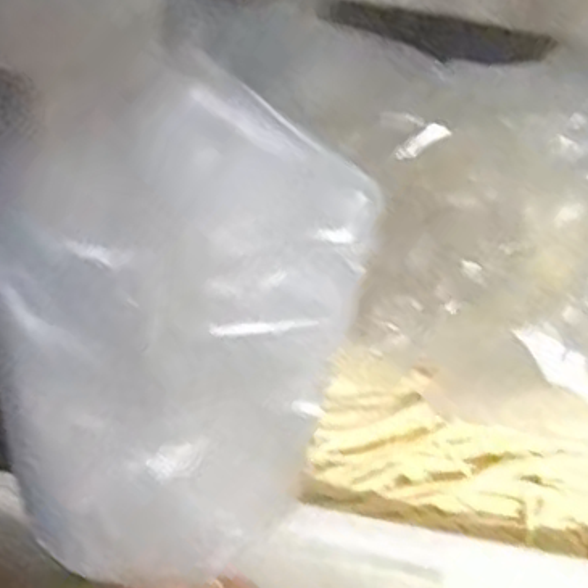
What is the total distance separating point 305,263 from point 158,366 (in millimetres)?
64

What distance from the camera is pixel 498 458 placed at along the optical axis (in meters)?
0.476

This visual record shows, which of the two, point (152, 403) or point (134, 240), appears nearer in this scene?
point (134, 240)

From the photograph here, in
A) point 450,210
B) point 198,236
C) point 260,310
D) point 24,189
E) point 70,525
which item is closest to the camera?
point 24,189

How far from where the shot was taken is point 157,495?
0.374m

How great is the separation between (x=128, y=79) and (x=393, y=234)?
8.51 inches

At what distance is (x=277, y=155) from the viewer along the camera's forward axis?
285 mm

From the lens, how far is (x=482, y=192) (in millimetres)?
443

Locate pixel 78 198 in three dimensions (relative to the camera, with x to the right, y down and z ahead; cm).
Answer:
(-6.3, -2.8, 26.9)

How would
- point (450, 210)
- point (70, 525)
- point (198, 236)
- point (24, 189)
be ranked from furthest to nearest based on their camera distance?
point (450, 210), point (70, 525), point (198, 236), point (24, 189)

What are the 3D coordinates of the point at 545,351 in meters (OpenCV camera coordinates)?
(0.101, 0.023, 0.371)

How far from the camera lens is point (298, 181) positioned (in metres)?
0.296

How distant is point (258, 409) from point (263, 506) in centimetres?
5.4

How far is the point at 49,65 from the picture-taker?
0.747 ft

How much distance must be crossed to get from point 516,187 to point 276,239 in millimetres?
184

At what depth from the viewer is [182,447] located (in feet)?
1.195

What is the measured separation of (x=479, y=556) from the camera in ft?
1.526

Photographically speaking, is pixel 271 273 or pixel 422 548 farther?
pixel 422 548

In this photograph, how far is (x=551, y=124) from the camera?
0.449 metres

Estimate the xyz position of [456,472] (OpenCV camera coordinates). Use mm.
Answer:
(83, 91, 475)

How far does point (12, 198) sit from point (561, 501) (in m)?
0.332

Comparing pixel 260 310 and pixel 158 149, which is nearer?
pixel 158 149

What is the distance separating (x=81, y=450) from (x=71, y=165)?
133 millimetres
